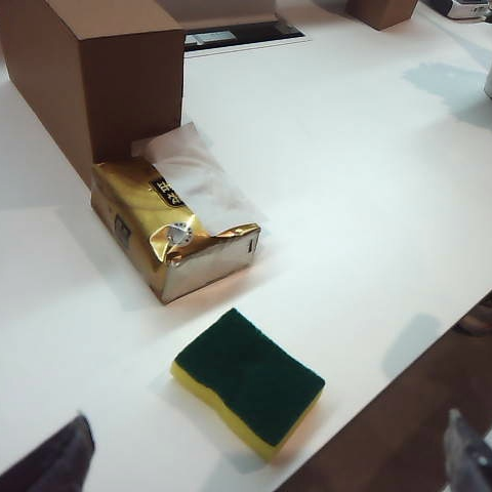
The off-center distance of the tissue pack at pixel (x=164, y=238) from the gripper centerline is 12cm left.
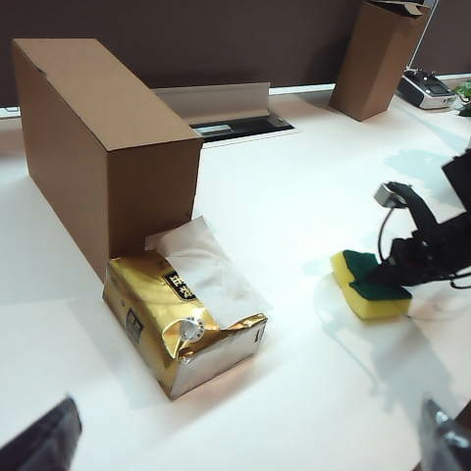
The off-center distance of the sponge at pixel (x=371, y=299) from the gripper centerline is 10cm right.
